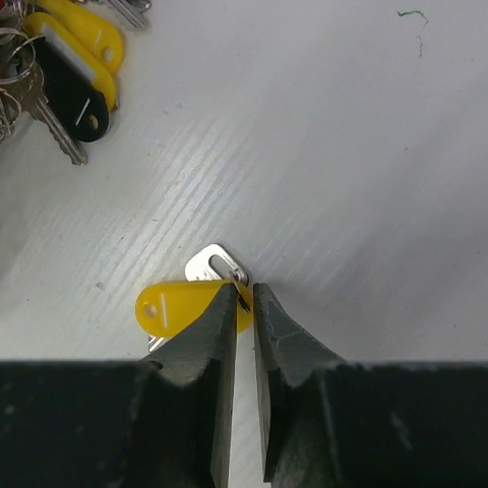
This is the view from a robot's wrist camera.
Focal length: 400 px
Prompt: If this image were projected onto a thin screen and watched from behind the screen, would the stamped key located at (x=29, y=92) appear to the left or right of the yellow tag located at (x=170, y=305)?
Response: Right.

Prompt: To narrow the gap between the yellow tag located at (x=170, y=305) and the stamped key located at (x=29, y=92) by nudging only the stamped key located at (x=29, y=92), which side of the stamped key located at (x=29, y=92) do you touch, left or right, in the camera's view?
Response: Left.

